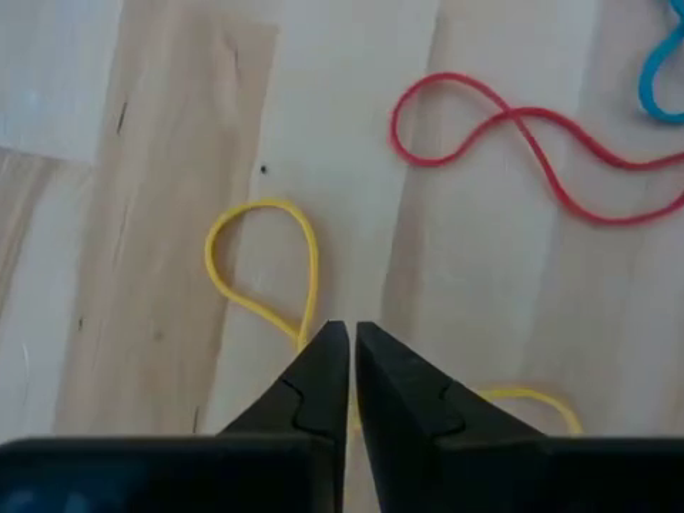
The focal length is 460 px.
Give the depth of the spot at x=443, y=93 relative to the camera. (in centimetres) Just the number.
13.5
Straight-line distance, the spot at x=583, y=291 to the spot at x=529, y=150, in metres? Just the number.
0.045
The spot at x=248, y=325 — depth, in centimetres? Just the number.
13.1
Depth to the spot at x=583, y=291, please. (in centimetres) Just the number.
14.3
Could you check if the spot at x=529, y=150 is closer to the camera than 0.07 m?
No.
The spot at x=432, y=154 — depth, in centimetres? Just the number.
13.5
